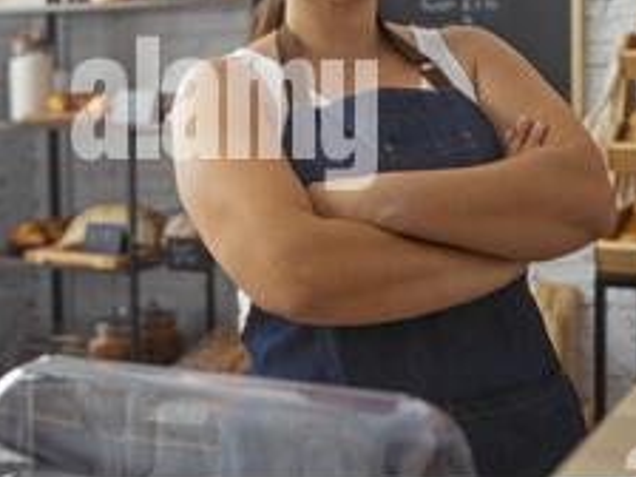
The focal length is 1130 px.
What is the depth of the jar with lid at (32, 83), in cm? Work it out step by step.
Endpoints: (27, 34), (27, 120)
Actual size ≈ 28.5 cm
Size in pixels = 120 − 34 = 86 px
Depth = focal length × actual size ÷ size in pixels = 1130 × 28.5 ÷ 86 = 374.5 cm
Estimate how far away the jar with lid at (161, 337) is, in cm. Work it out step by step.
Endpoints: (158, 305), (158, 363)
Actual size ≈ 19.1 cm
Size in pixels = 363 − 305 = 58 px
Depth = focal length × actual size ÷ size in pixels = 1130 × 19.1 ÷ 58 = 372.1 cm
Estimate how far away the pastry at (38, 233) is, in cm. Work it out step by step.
Endpoints: (7, 241), (69, 223)
Actual size ≈ 21.9 cm
Size in pixels = √((69 − 7)² + (241 − 223)²) = 65 px
Depth = focal length × actual size ÷ size in pixels = 1130 × 21.9 ÷ 65 = 380.7 cm
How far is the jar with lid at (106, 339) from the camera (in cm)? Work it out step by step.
Endpoints: (87, 343), (131, 343)
Actual size ≈ 14.1 cm
Size in pixels = 131 − 87 = 44 px
Depth = focal length × actual size ÷ size in pixels = 1130 × 14.1 ÷ 44 = 362.1 cm
